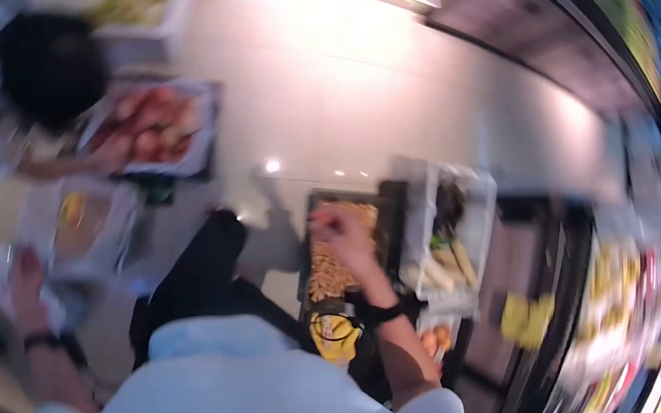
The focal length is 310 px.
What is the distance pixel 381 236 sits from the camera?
1.377 metres

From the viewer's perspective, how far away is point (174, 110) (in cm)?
87.7

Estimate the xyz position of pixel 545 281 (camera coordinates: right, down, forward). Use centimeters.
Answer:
(72.9, 26.6, 84.2)

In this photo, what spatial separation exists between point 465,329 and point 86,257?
4.928 feet

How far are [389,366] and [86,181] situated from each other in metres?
1.015

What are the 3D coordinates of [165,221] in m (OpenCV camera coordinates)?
(-0.648, 0.071, 1.115)

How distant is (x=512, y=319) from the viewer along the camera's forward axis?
948 millimetres

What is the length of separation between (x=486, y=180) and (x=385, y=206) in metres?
0.459

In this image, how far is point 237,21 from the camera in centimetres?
114.9

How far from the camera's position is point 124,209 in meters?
0.899

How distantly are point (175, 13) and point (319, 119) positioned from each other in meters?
0.743

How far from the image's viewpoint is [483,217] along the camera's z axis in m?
1.159

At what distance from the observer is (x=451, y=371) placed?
119.4cm

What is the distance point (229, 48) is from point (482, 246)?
1362 mm

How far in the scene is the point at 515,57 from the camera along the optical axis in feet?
4.410

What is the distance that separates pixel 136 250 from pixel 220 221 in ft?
1.352

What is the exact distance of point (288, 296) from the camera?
1.267 metres

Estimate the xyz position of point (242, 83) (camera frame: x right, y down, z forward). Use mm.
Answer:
(-372, -526, 1224)
